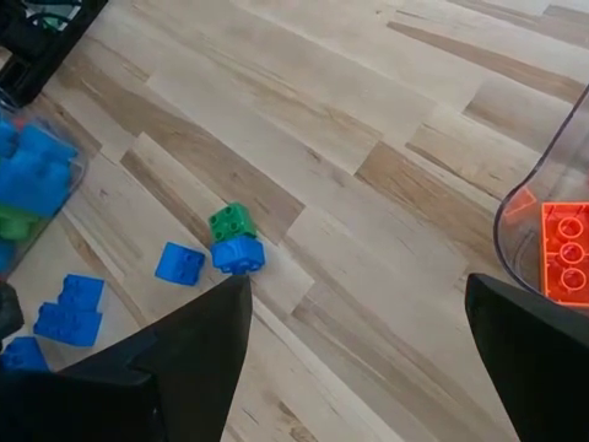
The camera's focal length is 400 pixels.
**Question:** Estimate the distance between the camera and the spot at (71, 350).
**Answer:** 42 centimeters

**Question:** Range to the spot at (42, 225)?
**Answer:** 49 centimeters

**Question:** Depth estimate for the spot at (476, 154), please.
**Answer:** 30 centimeters

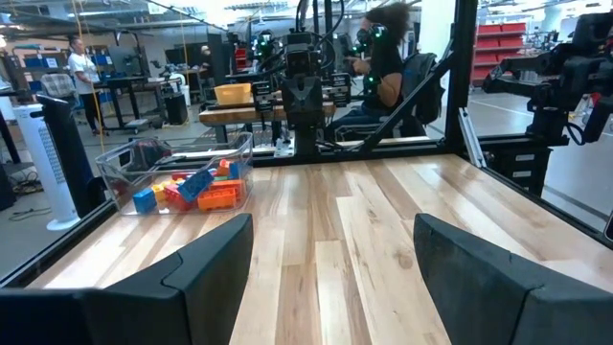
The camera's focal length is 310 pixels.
**Question:** Estimate the distance between the camera and the spot at (74, 287).
**Answer:** 37 centimeters

**Question:** Range to the spot at (227, 171)?
**Answer:** 53 centimeters

**Question:** Depth estimate for the spot at (363, 214), please.
**Answer:** 50 centimeters

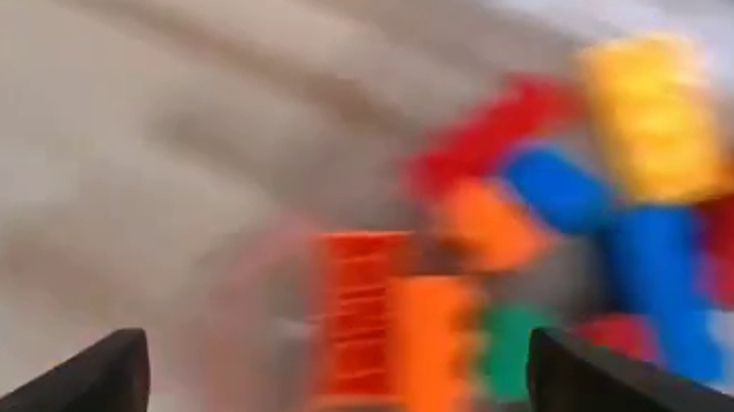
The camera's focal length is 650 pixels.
**Question:** Estimate the distance between the camera and the spot at (121, 210).
**Answer:** 28 centimeters

**Question:** Range to the spot at (570, 288)?
**Answer:** 28 centimeters

**Question:** Depth estimate for the spot at (684, 169), please.
**Answer:** 27 centimeters

